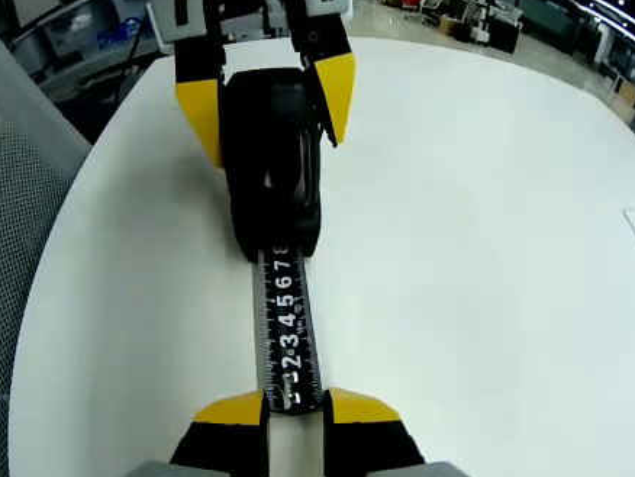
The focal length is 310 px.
### What depth does the camera see the case at 273,173 at? I need it in inches. Roughly is fine. Return JSON.
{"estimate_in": 5}

### Give me the range from the camera to the blade at 290,329. I need it in inches. Roughly is fine. Return JSON.
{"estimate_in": 5}

### camera to the spot at 480,312 distance pls
I need it in inches. Roughly is fine. Return JSON.
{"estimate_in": 6}

### Is the gap between the camera and the spot at 206,209 smaller than 20 inches? Return JSON.
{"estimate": true}

### What's the z-distance of the spot at 150,295 from the camera? I need it in inches. Roughly is fine. Return JSON.
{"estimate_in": 6}

### How far back from the lens is the spot at 425,225? I need it in inches. Roughly is fine. Return JSON.
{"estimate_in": 8}

### Looking at this photo, what's the depth of the spot at 116,219? I need it in inches. Roughly is fine. Return JSON.
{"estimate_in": 7}

